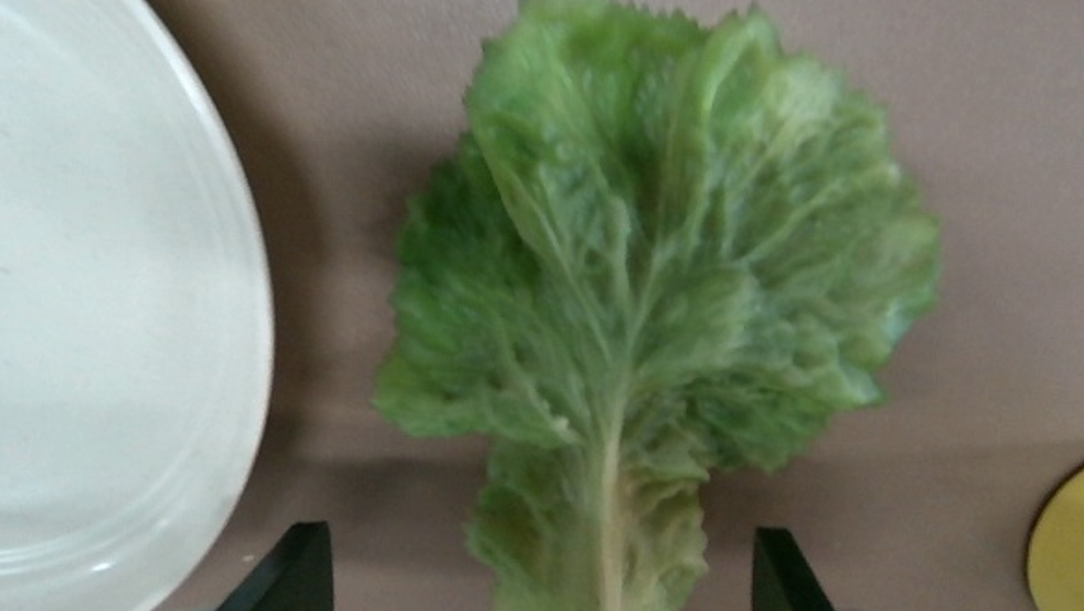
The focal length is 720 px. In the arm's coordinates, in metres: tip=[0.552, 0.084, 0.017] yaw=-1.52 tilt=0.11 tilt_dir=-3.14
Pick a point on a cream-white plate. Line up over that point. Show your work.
Cream-white plate: pixel (134, 267)
Spot straight below the gripper: (549, 541)
Gap right in the picture ≈ -0.096 m
Gap up in the picture ≈ 0.064 m
Picture right, in the arm's axes = (cos(yaw), sin(yaw)) = (cos(-1.52), sin(-1.52)) = (0.051, -0.999)
Picture up, in the arm's axes = (-sin(yaw), cos(yaw)) = (0.999, 0.051)
Move = gap right * picture right + gap up * picture up = -0.096 * (0.051, -0.999) + 0.064 * (0.999, 0.051) = (0.059, 0.099) m
Goal = tip + move = (0.552, 0.084) + (0.059, 0.099) = (0.611, 0.183) m
Distance to move = sqrt(0.059^2 + 0.099^2) = 0.115 m
Already lined up (within 0.02 m)? 0.115 >= 0.02, so no
